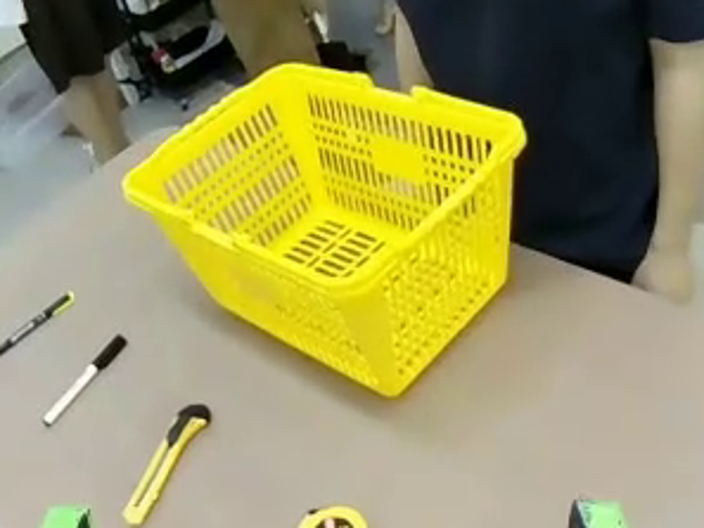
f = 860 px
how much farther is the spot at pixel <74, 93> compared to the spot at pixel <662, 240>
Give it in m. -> That's about 1.555m.
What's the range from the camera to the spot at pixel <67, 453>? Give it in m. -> The camera is 0.861m from the spot at pixel <67, 453>.
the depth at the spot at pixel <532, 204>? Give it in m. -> The camera is 1.039m from the spot at pixel <532, 204>.
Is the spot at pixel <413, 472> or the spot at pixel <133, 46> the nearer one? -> The spot at pixel <413, 472> is nearer the lens.
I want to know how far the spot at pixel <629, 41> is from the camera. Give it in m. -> Somewhere near 0.884m.
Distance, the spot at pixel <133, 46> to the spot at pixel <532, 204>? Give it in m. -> They're about 2.752m apart.
